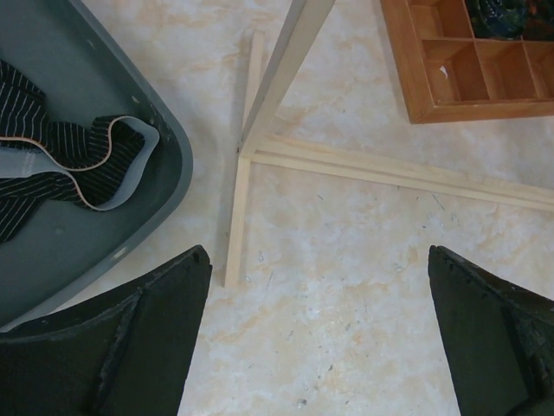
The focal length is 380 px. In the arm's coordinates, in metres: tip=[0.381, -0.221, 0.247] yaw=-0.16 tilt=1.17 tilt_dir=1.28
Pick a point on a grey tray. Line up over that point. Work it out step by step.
Grey tray: pixel (46, 35)
Going straight down, the gripper lands at: (248, 290)
Offset right in the image ≈ -0.204 m
Offset up in the image ≈ 0.226 m
Image right, in the arm's axes = (cos(yaw), sin(yaw)) = (cos(-0.16), sin(-0.16)) = (0.987, -0.159)
Image up, in the arm's axes = (-sin(yaw), cos(yaw)) = (0.159, 0.987)
Move = offset right * image right + offset up * image up = -0.204 * (0.987, -0.159) + 0.226 * (0.159, 0.987) = (-0.165, 0.255) m
Target = tip + move = (0.381, -0.221) + (-0.165, 0.255) = (0.216, 0.034) m
Length of the move = sqrt((-0.165)^2 + 0.255^2) = 0.304 m
Already lined up (within 0.02 m)? 0.304 >= 0.02, so no
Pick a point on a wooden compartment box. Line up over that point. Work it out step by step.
Wooden compartment box: pixel (472, 78)
Going straight down, the gripper lands at: (248, 290)
Offset right in the image ≈ 0.264 m
Offset up in the image ≈ 0.270 m
Image right, in the arm's axes = (cos(yaw), sin(yaw)) = (cos(-0.16), sin(-0.16)) = (0.987, -0.159)
Image up, in the arm's axes = (-sin(yaw), cos(yaw)) = (0.159, 0.987)
Move = offset right * image right + offset up * image up = 0.264 * (0.987, -0.159) + 0.270 * (0.159, 0.987) = (0.303, 0.225) m
Target = tip + move = (0.381, -0.221) + (0.303, 0.225) = (0.684, 0.004) m
Length of the move = sqrt(0.303^2 + 0.225^2) = 0.377 m
Already lined up (within 0.02 m)? 0.377 >= 0.02, so no
